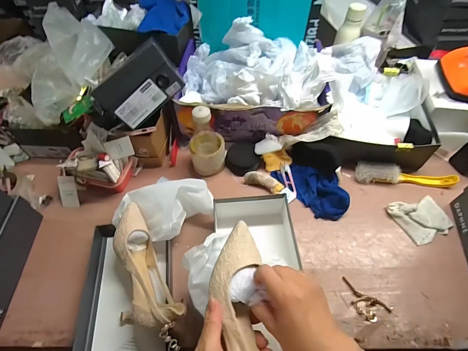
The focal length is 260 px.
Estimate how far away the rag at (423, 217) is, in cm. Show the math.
Edge pixels: (392, 202), (430, 242)
Real size across the view ≈ 12.6 cm
Size in the image = √((430 - 392)² + (242 - 202)²) = 55 px
Depth = focal length · real size / size in the image = 260 · 12.6 / 55 = 59.6 cm
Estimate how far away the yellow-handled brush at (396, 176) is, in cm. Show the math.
Edge pixels: (354, 172), (459, 177)
Real size across the view ≈ 26.4 cm
Size in the image = √((459 - 354)² + (177 - 172)²) = 105 px
Depth = focal length · real size / size in the image = 260 · 26.4 / 105 = 65.4 cm
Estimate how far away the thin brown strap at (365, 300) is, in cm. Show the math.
Edge pixels: (341, 278), (391, 312)
Real size across the view ≈ 11.4 cm
Size in the image = √((391 - 341)² + (312 - 278)²) = 60 px
Depth = focal length · real size / size in the image = 260 · 11.4 / 60 = 49.4 cm
